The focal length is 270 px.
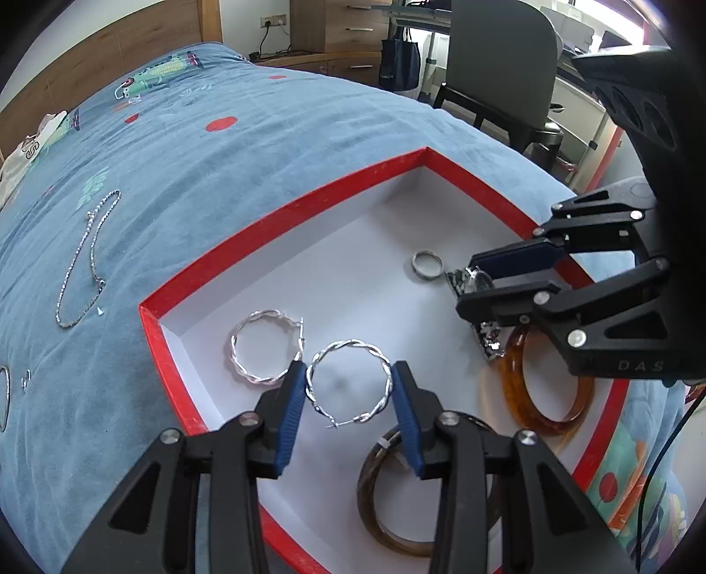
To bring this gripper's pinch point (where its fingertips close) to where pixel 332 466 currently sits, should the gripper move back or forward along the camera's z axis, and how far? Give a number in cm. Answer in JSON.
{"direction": "back", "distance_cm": 2.8}

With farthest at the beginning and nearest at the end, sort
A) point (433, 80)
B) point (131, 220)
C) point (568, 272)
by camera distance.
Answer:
point (433, 80) → point (131, 220) → point (568, 272)

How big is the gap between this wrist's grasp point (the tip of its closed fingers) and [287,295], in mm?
49

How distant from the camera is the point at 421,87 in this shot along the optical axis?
1315mm

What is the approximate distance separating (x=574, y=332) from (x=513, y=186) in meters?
0.191

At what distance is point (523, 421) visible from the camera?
108 mm

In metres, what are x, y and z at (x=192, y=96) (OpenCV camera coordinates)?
(-0.337, -0.430, 0.389)

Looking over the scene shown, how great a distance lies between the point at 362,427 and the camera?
0.112 metres

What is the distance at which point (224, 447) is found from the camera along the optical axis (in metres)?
0.062

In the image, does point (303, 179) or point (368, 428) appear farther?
point (303, 179)

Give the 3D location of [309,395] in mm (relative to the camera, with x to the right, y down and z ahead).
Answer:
(-17, 44, 113)

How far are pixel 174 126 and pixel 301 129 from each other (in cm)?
24.3

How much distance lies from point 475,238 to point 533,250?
0.181ft

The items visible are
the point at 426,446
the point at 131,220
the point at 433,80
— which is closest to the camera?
the point at 426,446

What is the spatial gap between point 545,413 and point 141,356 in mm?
225

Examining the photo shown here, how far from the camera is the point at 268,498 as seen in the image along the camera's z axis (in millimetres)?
87

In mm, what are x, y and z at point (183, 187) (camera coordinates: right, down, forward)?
(-147, -97, 194)

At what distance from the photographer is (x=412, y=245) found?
0.534 feet

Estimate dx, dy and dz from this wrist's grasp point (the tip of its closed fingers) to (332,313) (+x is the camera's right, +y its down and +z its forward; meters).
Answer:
(-0.008, -0.026, 0.008)

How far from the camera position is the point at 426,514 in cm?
9.1

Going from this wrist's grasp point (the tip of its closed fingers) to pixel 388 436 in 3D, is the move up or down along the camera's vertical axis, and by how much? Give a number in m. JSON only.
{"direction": "down", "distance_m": 0.027}

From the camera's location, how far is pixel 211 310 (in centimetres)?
13.1

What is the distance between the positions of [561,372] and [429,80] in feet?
6.152

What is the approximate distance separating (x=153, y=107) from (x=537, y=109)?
107.1cm

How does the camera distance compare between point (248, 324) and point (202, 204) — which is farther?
point (202, 204)

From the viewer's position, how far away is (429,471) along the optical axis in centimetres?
6.4
